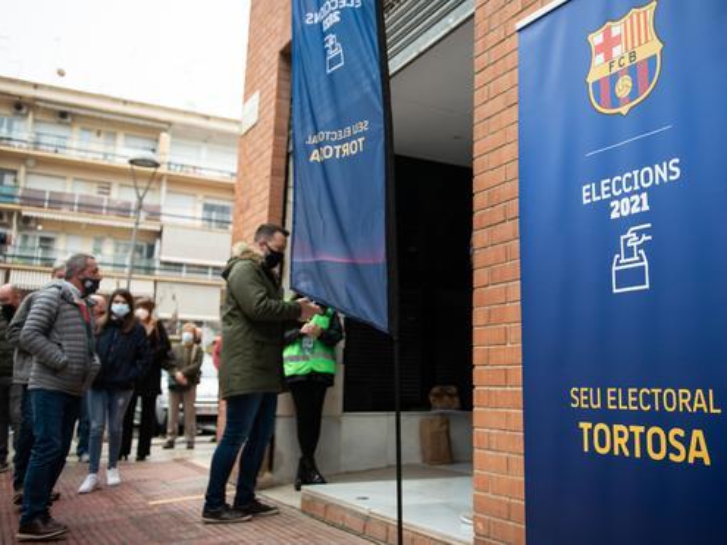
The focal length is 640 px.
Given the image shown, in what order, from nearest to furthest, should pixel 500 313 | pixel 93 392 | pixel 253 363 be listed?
1. pixel 500 313
2. pixel 253 363
3. pixel 93 392

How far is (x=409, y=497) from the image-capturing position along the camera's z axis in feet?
15.1

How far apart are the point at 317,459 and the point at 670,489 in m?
4.37

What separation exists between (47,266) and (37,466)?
3654 centimetres

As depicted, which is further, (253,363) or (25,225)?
(25,225)

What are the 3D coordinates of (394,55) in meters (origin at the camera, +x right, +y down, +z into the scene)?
(0.25, -1.73, 5.09)

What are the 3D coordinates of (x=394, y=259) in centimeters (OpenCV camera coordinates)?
(15, -6, 307)

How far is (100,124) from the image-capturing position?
1584 inches

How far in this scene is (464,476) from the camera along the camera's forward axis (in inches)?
226

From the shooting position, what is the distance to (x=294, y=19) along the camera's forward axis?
435 cm

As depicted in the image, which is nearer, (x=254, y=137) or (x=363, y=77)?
(x=363, y=77)

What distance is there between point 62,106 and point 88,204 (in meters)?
6.00

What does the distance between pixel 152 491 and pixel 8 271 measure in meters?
35.1

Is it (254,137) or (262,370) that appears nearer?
(262,370)

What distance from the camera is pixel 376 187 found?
3220 millimetres

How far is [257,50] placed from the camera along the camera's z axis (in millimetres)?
7253

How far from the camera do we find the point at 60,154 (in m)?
39.0

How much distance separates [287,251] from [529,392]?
3.80 metres

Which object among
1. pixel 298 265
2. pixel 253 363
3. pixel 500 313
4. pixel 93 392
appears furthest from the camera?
pixel 93 392

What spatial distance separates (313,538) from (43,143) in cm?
4068

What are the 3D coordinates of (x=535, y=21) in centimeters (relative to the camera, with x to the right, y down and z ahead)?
(85, -124, 310)

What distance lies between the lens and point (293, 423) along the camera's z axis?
6020 millimetres

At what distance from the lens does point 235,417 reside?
4557 millimetres
